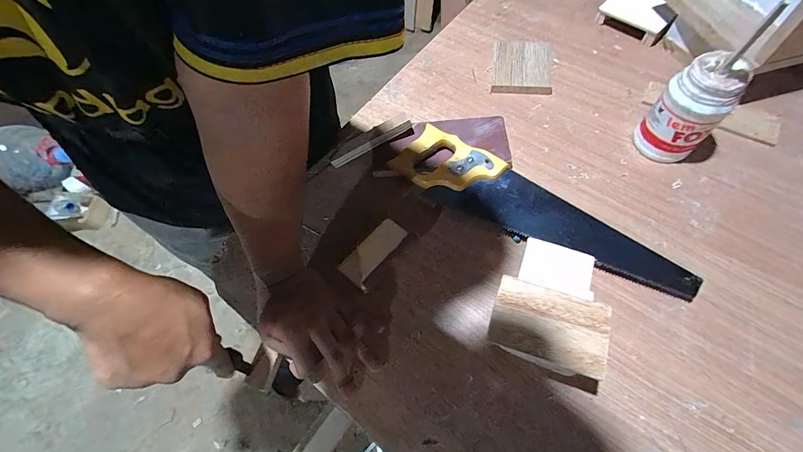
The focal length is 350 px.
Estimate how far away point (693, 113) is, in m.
0.44
